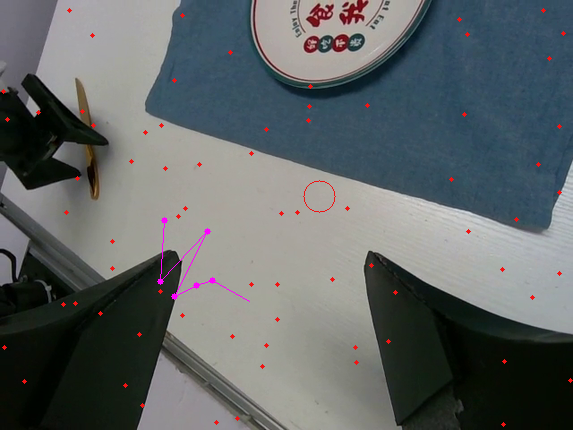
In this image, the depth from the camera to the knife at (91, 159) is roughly 21in.
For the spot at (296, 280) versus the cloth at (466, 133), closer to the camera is the cloth at (466, 133).
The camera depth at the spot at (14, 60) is 26in.
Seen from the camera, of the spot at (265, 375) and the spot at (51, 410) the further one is the spot at (265, 375).
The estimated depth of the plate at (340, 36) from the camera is 14in.
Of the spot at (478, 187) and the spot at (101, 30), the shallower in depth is the spot at (478, 187).
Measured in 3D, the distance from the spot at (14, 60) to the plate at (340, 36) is 26in.
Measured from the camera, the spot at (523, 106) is 11in away.
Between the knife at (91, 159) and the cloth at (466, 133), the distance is 20in.
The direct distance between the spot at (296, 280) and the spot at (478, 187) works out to 7in.
